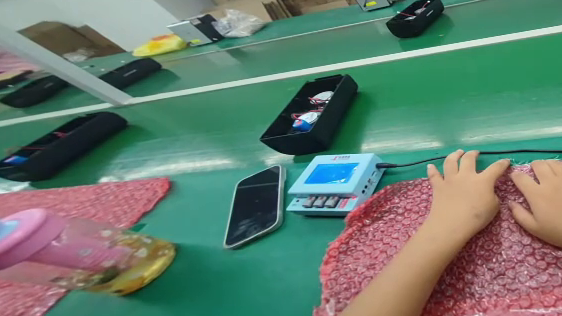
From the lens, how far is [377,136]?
60.9 centimetres

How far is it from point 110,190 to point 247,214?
1.435 feet

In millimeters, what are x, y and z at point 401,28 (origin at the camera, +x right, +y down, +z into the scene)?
(258, -471, 871)

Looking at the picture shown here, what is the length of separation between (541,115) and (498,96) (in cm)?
10.9

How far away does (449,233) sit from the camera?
0.31 metres

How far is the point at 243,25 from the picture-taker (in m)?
1.84

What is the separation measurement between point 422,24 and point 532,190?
79.5 centimetres

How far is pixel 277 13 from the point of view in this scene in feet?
10.91

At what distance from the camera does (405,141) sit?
0.54m

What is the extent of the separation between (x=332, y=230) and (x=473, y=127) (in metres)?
0.26

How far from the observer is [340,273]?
439mm

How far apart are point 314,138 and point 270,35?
1327 millimetres

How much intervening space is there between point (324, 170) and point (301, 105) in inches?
10.40

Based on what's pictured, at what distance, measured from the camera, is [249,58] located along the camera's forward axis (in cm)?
192.7

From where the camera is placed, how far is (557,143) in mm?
333

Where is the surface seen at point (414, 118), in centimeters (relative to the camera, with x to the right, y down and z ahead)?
(19.7, -7.5, 58.3)

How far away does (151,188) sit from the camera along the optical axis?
0.88 metres

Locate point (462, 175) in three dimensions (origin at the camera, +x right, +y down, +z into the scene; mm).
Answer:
(177, 43, 355)
